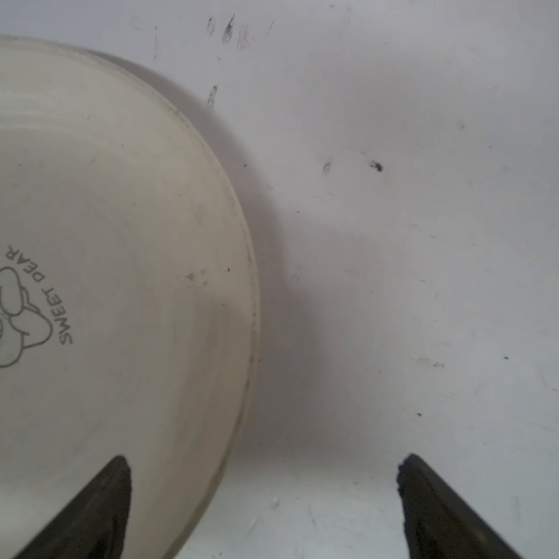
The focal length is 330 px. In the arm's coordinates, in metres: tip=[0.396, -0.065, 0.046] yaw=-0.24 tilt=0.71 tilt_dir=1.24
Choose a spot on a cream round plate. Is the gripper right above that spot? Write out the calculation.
Cream round plate: at (22, 199)
Spot straight below the gripper: (252, 446)
Gap right in the picture ≈ -0.098 m
Gap up in the picture ≈ 0.092 m
Picture right, in the arm's axes = (cos(yaw), sin(yaw)) = (cos(-0.24), sin(-0.24)) = (0.971, -0.238)
Picture up, in the arm's axes = (-sin(yaw), cos(yaw)) = (0.238, 0.971)
Move = gap right × picture right + gap up × picture up = -0.098 × (0.971, -0.238) + 0.092 × (0.238, 0.971) = (-0.073, 0.113) m
New position = tip + move = (0.396, -0.065) + (-0.073, 0.113) = (0.323, 0.048) m
Length of the move = √((-0.073)² + 0.113²) = 0.135 m
Lined up (within 0.02 m)? 0.135 ≥ 0.02, so no
